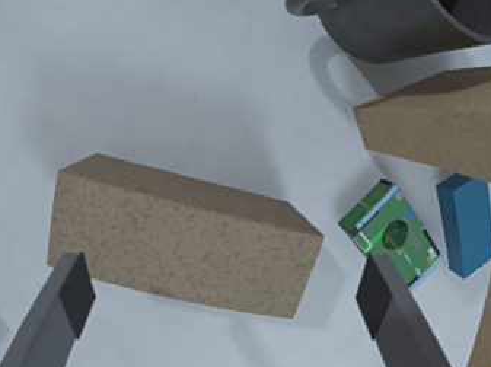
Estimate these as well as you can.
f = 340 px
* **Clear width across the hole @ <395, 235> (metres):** 0.02
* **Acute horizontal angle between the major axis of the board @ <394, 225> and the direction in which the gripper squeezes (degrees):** 47
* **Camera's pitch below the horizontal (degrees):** 75
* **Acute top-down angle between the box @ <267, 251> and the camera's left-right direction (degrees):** 16
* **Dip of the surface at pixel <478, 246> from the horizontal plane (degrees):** 0
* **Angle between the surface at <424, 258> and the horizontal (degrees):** 0
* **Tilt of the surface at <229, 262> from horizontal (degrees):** 0
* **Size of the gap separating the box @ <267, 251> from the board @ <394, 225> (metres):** 0.04
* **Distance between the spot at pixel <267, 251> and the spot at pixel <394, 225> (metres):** 0.12
